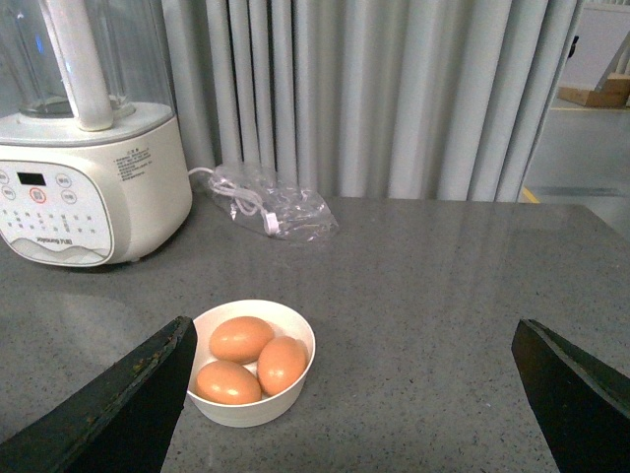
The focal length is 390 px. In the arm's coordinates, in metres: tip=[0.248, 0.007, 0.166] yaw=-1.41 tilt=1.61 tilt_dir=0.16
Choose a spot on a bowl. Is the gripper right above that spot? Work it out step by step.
Bowl: at (247, 412)
Spot straight below the gripper: below the image
Offset right in the image ≈ -0.063 m
Offset up in the image ≈ 0.121 m
Image right, in the arm's axes = (cos(yaw), sin(yaw)) = (cos(-1.41), sin(-1.41)) = (0.160, -0.987)
Image up, in the arm's axes = (-sin(yaw), cos(yaw)) = (0.987, 0.160)
Move = offset right × image right + offset up × image up = -0.063 × (0.160, -0.987) + 0.121 × (0.987, 0.160) = (0.109, 0.082) m
Goal = tip + move = (0.248, 0.007) + (0.109, 0.082) = (0.357, 0.089) m
Distance to move = √(0.109² + 0.082²) = 0.136 m
Lined up (within 0.02 m)? 0.136 ≥ 0.02, so no
